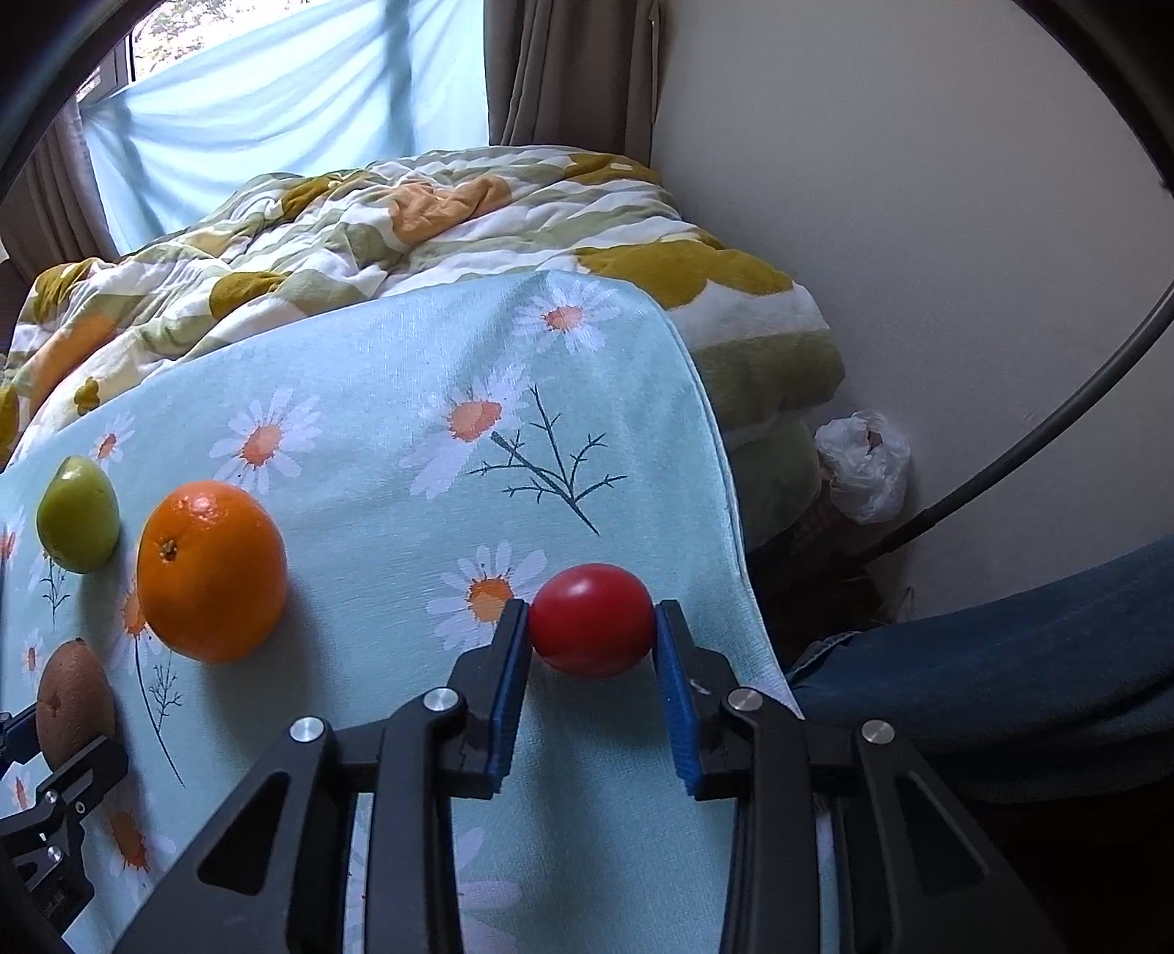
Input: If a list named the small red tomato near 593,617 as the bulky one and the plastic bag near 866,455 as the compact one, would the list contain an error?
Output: Yes
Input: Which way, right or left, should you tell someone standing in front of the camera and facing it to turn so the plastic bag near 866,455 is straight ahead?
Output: Left
